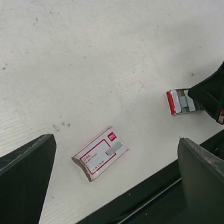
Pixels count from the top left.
Tell me whether the flat red-and-white card sleeve near (100, 153) is left or right of the end effector. Answer: left
Tell me the along-axis distance from the gripper's tips to the flat red-and-white card sleeve near (100, 153). Measure in mm. Leave out the unit. Answer: 91
